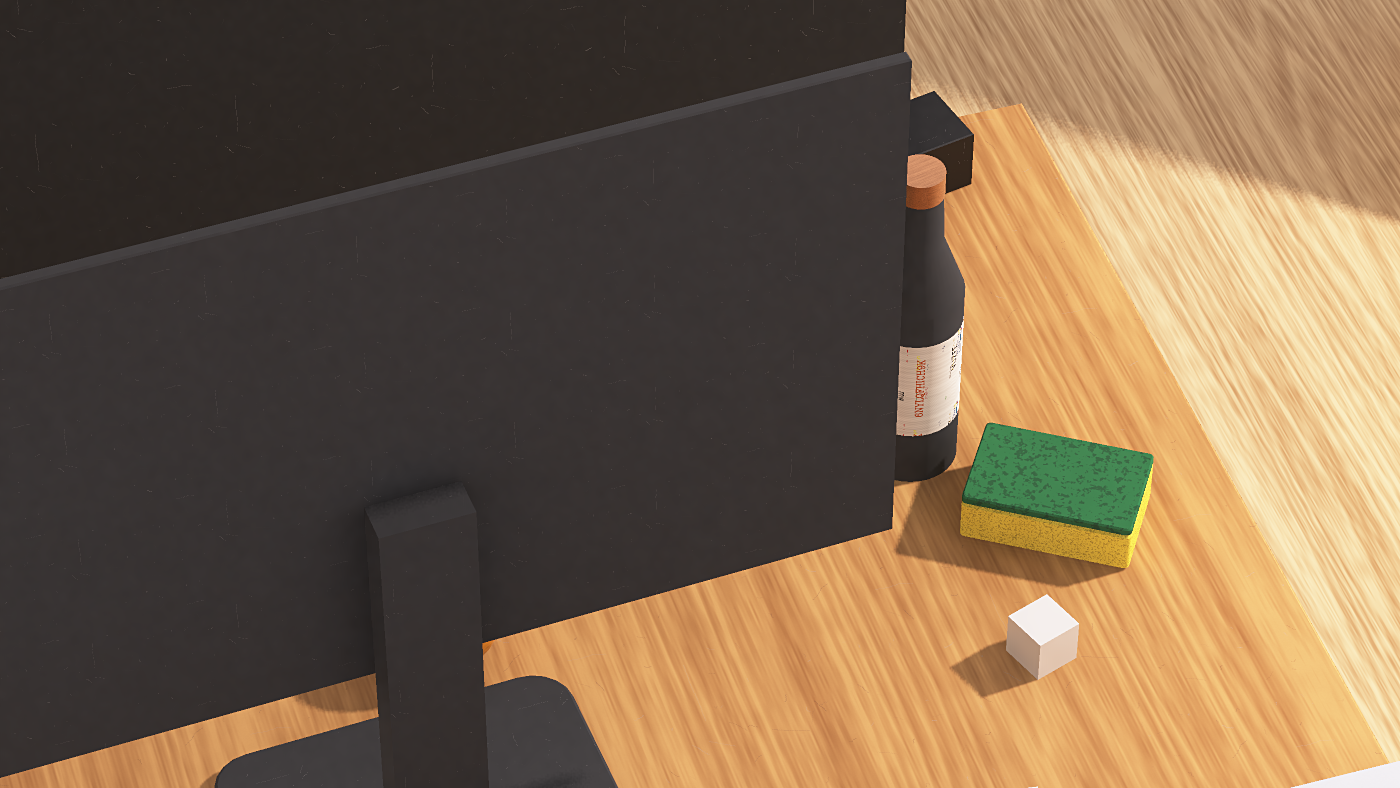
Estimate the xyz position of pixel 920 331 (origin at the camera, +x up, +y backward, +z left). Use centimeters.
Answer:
(3.8, -284.6, -13.3)

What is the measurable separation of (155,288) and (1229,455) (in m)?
1.762

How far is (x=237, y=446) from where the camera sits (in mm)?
2465

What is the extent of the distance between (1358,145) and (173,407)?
2.035 m

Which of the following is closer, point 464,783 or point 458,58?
point 464,783

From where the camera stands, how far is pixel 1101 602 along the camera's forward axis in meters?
2.863

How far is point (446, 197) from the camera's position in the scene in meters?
2.401

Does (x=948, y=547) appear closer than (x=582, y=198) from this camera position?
No

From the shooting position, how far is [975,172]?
314.3 centimetres

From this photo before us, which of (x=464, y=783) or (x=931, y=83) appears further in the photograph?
(x=931, y=83)

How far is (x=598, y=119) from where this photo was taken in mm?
3436

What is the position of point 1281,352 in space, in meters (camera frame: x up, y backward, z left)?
(0.036, -4.065, -0.500)

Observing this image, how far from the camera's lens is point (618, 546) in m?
2.626

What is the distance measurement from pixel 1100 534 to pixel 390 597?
20.48 inches

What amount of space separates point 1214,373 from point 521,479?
5.184 ft

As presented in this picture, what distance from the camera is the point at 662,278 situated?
8.195ft

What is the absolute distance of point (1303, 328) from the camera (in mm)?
4086
